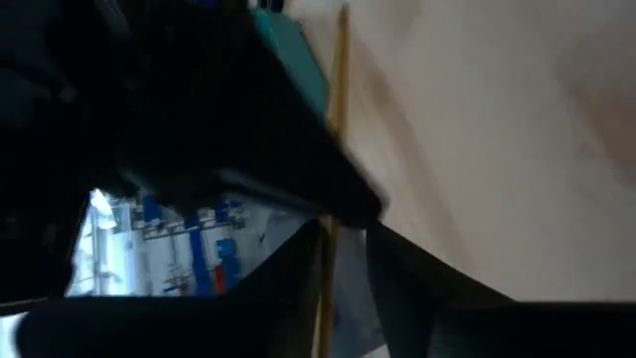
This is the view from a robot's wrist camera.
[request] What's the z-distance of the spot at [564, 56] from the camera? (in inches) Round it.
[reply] About 6 in.
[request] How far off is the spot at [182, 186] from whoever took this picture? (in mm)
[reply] About 105 mm.
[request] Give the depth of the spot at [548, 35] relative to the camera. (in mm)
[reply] About 167 mm.
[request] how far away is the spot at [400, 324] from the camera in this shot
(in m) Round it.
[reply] About 0.08 m.
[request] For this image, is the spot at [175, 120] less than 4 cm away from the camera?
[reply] No.
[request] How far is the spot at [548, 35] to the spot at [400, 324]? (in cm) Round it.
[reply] About 18 cm.
